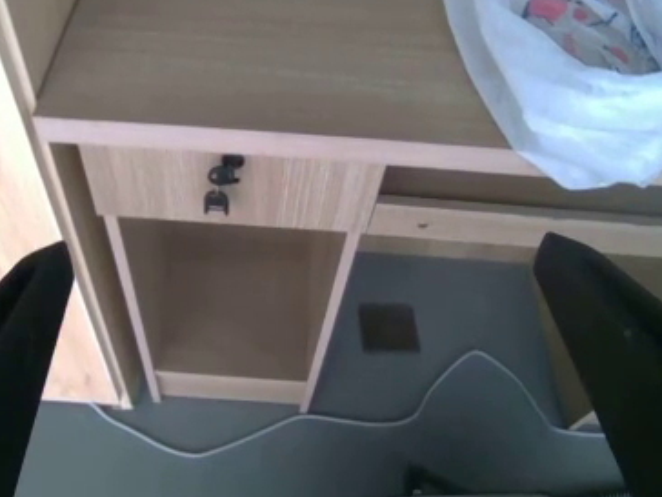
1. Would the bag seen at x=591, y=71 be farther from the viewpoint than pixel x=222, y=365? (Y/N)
N.
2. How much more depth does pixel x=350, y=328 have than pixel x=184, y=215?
63.1 centimetres.
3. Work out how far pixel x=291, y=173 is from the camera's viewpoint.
59.5 centimetres.
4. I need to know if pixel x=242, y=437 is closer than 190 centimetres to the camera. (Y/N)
Y.
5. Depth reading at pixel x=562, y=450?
117.2 centimetres.
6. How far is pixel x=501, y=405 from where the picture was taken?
121.0 centimetres.
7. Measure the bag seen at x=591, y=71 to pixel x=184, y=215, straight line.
39.0 centimetres.
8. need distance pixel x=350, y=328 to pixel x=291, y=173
71.4 centimetres.
